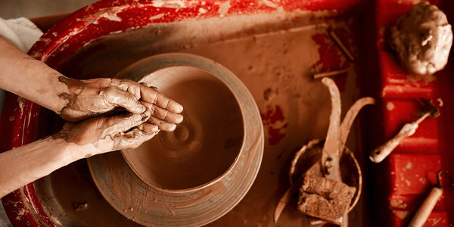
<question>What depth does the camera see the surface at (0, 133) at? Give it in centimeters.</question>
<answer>47.0</answer>
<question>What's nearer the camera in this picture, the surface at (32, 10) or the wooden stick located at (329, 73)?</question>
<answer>wooden stick located at (329, 73)</answer>
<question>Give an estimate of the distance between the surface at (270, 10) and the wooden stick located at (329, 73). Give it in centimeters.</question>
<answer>14.1</answer>
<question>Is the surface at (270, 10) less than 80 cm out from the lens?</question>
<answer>yep</answer>
